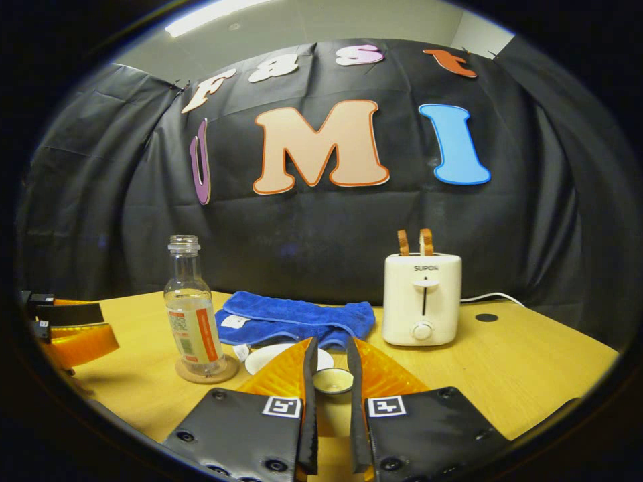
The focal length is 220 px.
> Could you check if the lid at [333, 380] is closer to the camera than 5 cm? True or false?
False.
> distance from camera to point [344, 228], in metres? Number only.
0.556
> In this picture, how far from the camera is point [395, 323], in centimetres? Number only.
31.2
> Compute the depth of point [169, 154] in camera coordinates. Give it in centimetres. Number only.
78.7
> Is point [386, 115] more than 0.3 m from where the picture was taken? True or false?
True.
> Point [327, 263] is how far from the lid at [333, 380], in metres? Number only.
0.478
